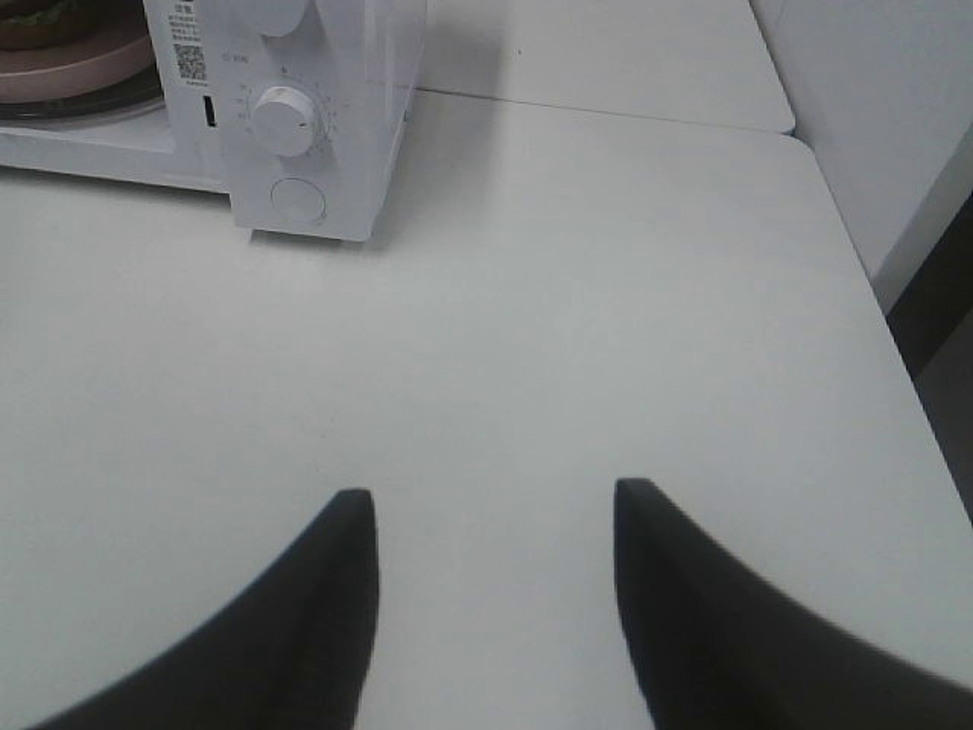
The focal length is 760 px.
In its own frame, the gripper should go toward the white dial at (285, 113) by 11 cm to the left and 4 cm up.
Along the camera's viewing axis, the white dial at (285, 113) is 43 cm out.
